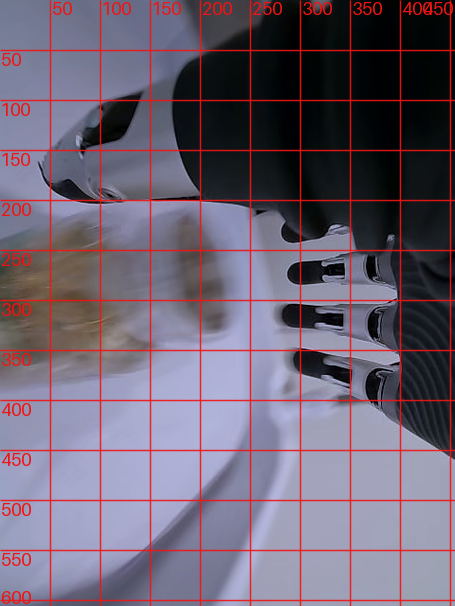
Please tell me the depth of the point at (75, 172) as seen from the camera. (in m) about 0.076 metres
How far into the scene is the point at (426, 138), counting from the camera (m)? about 0.039 metres
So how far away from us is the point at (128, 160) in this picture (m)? about 0.067 metres
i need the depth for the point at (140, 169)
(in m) about 0.067 metres
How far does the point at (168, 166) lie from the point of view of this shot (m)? about 0.063 metres
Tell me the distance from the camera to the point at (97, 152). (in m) about 0.070 metres
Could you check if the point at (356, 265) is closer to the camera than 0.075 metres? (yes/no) no
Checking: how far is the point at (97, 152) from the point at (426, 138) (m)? about 0.066 metres
